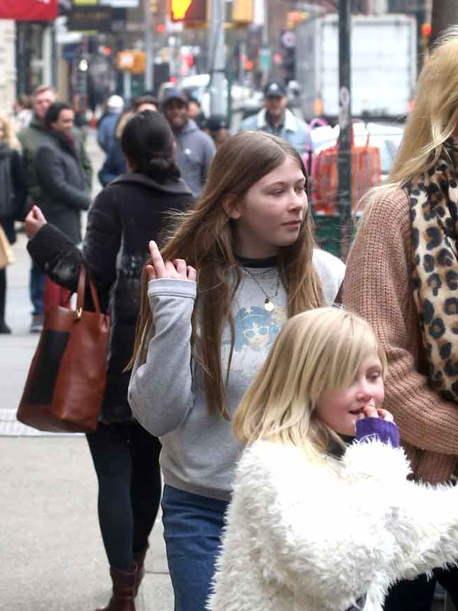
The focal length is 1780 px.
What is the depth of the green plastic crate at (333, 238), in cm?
1274.2
